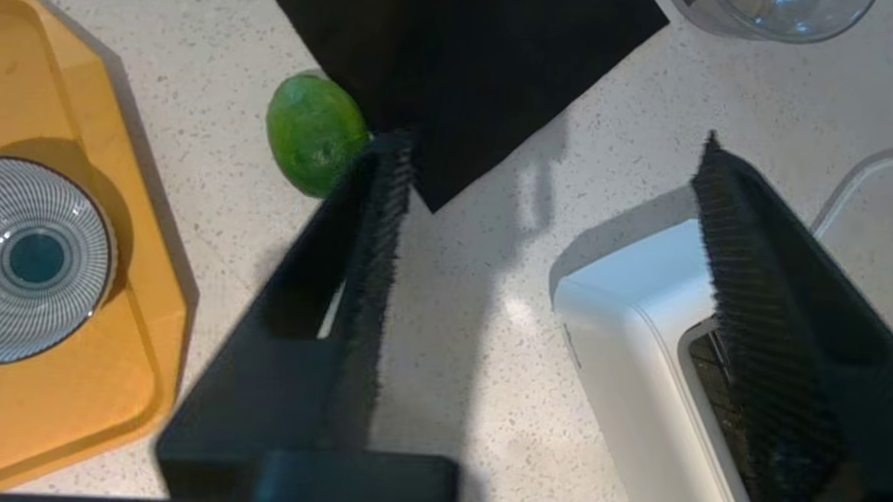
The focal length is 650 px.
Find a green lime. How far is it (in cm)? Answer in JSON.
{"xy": [315, 125], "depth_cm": 38.9}
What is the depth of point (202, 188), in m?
0.424
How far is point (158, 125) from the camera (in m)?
0.419
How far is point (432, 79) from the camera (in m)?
0.450
